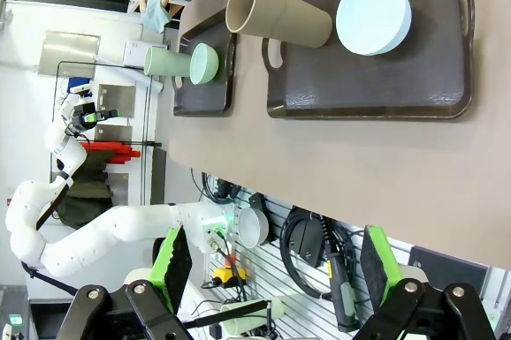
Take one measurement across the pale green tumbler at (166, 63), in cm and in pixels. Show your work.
Real span ≈ 7.3 cm
Edge pixels: (166, 75), (168, 50)
Span in pixels = sqrt((168 - 166)^2 + (75 - 50)^2) = 25 px
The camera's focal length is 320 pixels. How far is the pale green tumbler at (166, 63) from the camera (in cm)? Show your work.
Distance = focal length * real span / span in pixels = 320 * 7.3 / 25 = 93.4 cm
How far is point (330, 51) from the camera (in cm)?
51.6
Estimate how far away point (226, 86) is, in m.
0.774
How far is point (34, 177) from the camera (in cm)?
332.5
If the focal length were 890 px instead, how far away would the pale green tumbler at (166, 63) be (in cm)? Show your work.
Distance = focal length * real span / span in pixels = 890 * 7.3 / 25 = 259.9 cm
